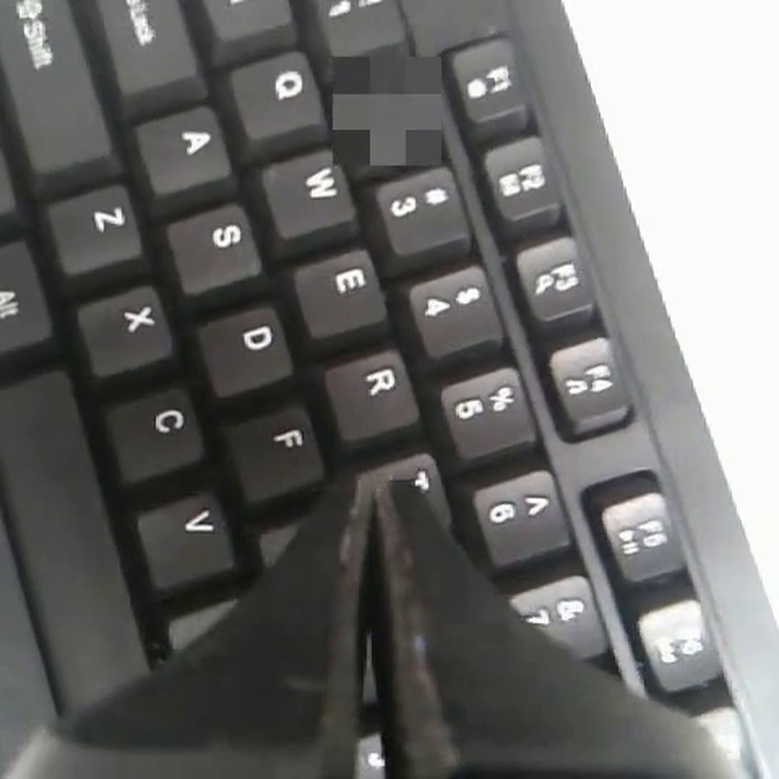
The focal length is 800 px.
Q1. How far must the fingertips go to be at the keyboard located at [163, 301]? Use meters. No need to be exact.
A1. 0.06 metres

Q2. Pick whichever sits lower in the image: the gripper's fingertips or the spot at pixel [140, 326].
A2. the gripper's fingertips

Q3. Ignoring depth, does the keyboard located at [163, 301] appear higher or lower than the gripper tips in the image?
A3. higher

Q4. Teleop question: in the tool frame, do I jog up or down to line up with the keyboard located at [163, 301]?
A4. up

